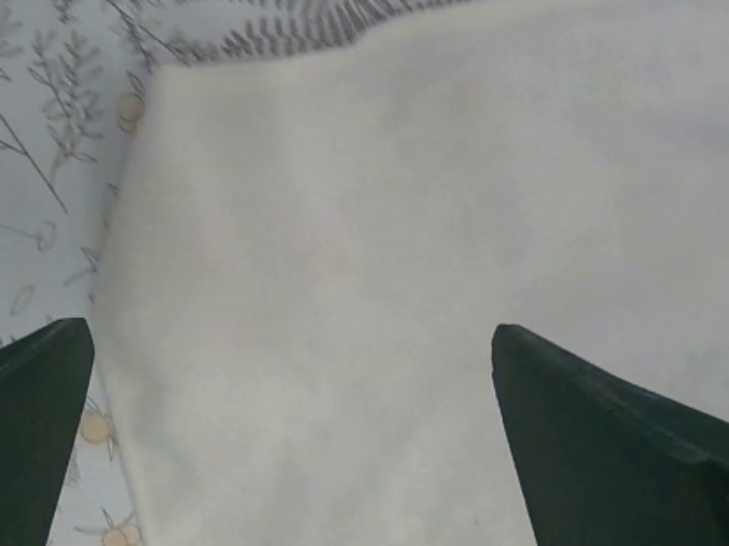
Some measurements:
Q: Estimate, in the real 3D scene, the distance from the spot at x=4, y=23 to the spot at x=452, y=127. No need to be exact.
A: Roughly 162 millimetres
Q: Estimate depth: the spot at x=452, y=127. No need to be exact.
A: Roughly 264 millimetres
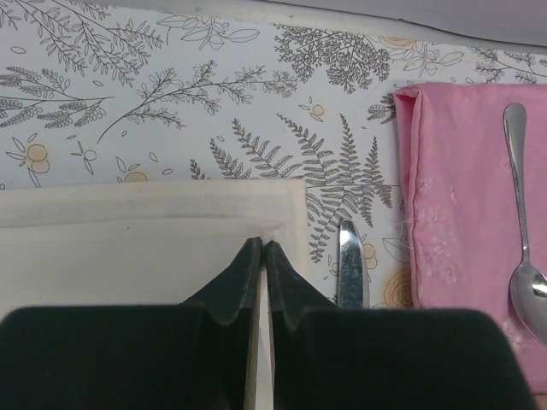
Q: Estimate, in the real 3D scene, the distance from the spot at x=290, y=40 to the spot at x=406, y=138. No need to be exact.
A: Roughly 101 millimetres
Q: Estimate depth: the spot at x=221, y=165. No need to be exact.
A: Roughly 211 millimetres
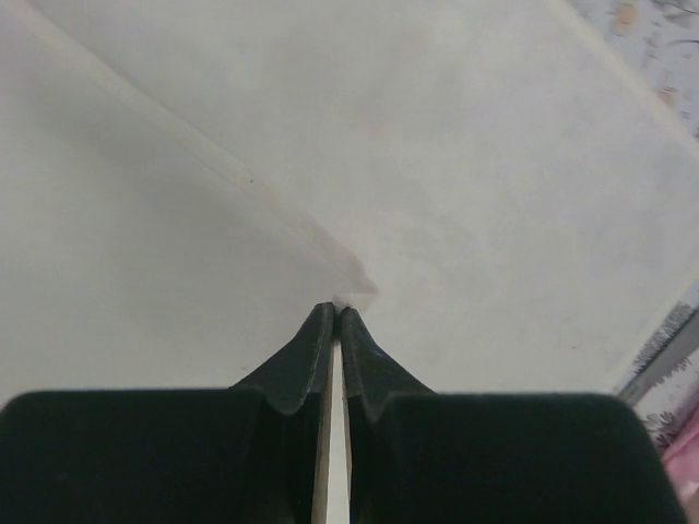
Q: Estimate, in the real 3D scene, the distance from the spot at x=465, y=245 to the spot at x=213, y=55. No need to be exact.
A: Roughly 168 millimetres
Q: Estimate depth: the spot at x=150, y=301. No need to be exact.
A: Roughly 222 millimetres
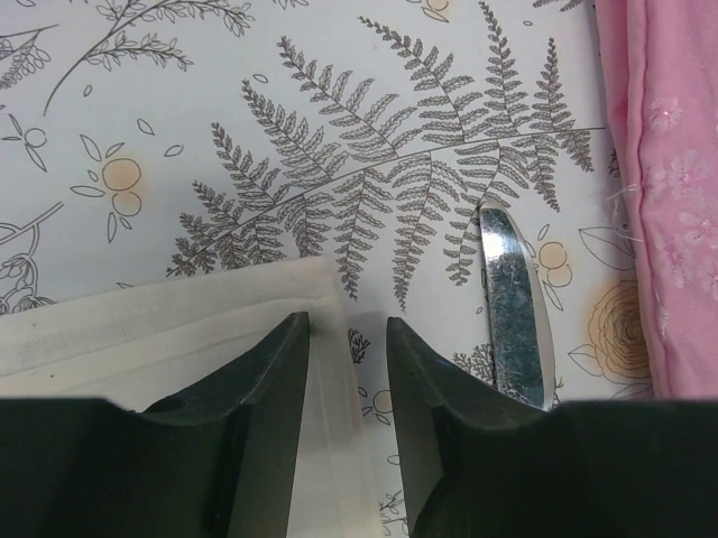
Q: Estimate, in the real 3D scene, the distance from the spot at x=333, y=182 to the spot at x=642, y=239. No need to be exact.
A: Roughly 107 millimetres
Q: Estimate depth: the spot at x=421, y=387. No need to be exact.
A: Roughly 87 millimetres
